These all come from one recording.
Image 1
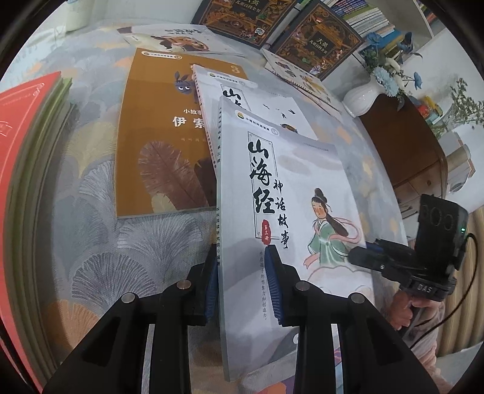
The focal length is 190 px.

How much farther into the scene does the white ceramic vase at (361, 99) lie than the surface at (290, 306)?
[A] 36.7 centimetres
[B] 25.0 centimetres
[A] 36.7 centimetres

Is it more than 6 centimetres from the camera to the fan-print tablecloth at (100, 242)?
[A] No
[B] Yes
[B] Yes

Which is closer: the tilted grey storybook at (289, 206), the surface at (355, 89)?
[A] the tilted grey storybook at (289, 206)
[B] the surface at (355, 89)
[A] the tilted grey storybook at (289, 206)

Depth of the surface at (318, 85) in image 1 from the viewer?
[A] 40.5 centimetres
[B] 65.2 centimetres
[A] 40.5 centimetres

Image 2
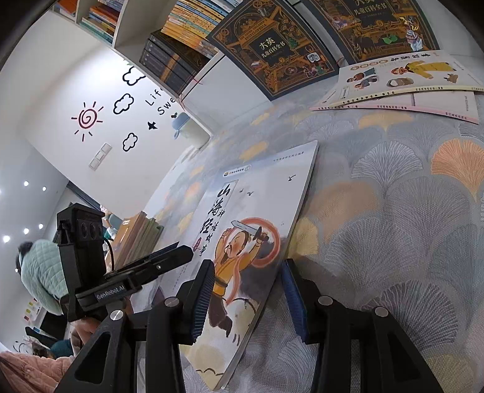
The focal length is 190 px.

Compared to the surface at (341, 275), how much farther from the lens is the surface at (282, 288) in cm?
2.0 centimetres

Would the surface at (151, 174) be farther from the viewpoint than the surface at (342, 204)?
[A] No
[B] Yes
[B] Yes

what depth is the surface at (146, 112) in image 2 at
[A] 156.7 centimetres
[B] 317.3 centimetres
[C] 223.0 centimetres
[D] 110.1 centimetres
[A] 156.7 centimetres

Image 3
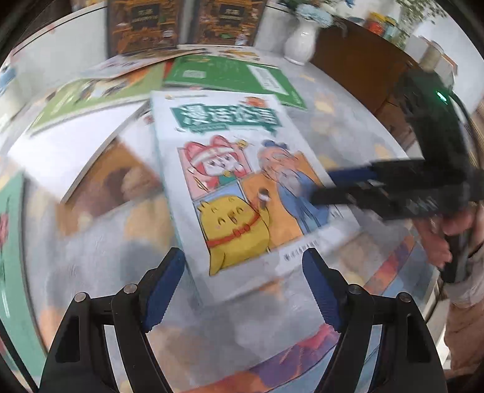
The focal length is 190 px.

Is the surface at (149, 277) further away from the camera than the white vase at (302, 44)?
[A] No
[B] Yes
[A] No

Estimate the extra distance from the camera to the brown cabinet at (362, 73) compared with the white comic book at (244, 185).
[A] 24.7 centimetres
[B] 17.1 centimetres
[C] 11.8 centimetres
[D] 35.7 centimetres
[A] 24.7 centimetres

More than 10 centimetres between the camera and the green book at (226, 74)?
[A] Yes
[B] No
[A] Yes

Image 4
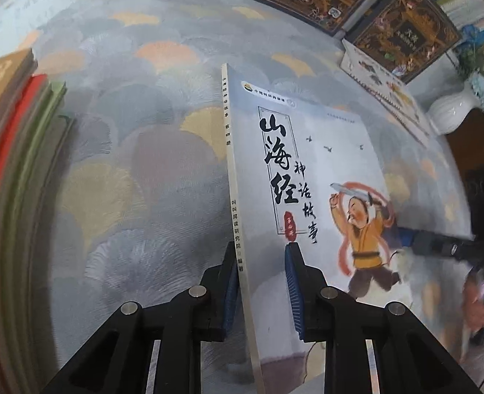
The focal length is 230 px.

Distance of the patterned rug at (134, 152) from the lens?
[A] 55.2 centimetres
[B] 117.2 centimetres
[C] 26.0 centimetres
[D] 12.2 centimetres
[D] 12.2 centimetres

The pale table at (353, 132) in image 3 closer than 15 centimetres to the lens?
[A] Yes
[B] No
[B] No

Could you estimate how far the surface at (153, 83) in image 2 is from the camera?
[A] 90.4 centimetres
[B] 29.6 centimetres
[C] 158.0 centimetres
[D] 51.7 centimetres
[C] 158.0 centimetres

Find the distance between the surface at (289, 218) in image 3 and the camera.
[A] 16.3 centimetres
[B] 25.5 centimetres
[A] 16.3 centimetres

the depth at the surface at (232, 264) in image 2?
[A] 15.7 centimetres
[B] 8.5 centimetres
[A] 15.7 centimetres

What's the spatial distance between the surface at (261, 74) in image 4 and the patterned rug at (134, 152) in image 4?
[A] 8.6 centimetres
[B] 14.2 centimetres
[B] 14.2 centimetres

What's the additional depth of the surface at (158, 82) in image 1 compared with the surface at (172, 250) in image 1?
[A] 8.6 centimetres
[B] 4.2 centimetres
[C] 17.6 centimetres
[B] 4.2 centimetres

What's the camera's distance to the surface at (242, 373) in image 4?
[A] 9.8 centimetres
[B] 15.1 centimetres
[A] 9.8 centimetres

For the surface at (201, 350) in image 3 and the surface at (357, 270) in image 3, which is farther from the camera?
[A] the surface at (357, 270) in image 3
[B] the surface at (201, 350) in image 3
[A] the surface at (357, 270) in image 3

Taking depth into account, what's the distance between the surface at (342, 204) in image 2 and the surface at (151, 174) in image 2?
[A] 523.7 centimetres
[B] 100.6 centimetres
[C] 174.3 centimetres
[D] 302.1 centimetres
[C] 174.3 centimetres

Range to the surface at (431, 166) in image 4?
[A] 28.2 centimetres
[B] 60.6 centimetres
[A] 28.2 centimetres

